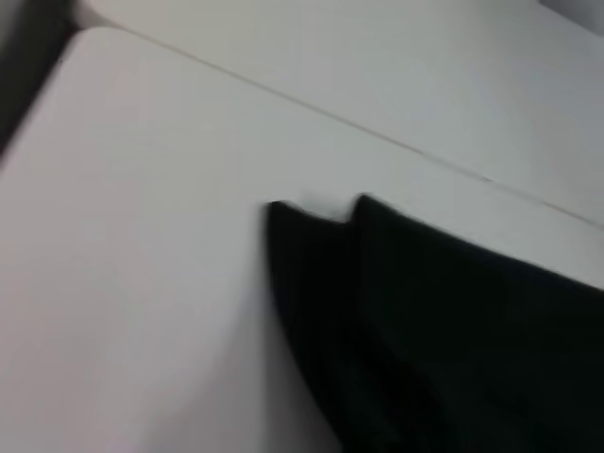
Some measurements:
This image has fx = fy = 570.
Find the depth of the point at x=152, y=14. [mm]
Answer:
Depth: 389 millimeters.
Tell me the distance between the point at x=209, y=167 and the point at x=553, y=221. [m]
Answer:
approx 0.292 meters
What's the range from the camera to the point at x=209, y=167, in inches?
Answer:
Somewhere near 12.7 inches.
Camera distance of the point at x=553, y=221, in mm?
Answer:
It's roughly 463 millimeters from the lens.
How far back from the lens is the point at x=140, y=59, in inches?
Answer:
The depth is 14.0 inches.
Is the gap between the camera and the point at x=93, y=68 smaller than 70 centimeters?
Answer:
yes
